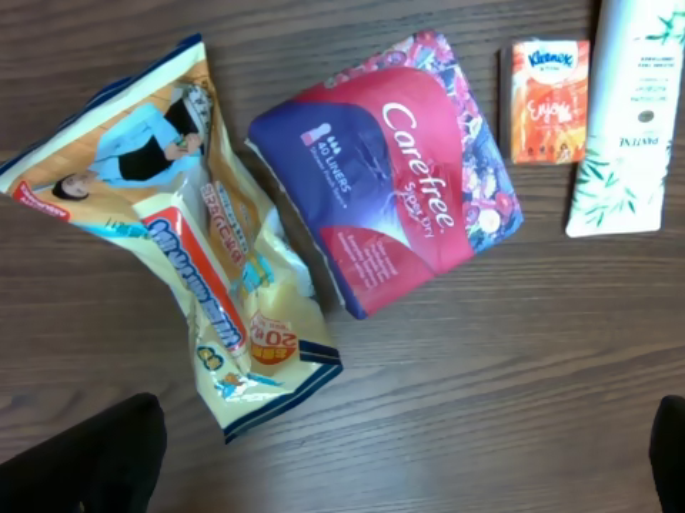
I'm curious how wide the small orange tissue packet near (550, 99) is. Report lengths in m. -> About 0.056 metres
Which sits in front relative to the camera, the brown wooden counter near (515, 372) or the small orange tissue packet near (550, 99)? -> The small orange tissue packet
how far away is the purple soft-plastic Carefree pack near (387, 185) from the camera in this shot
Report lengths in m. -> About 0.257 metres
What's the depth of the yellow foil snack bag near (200, 244) in this frame in m? -> About 0.231 metres
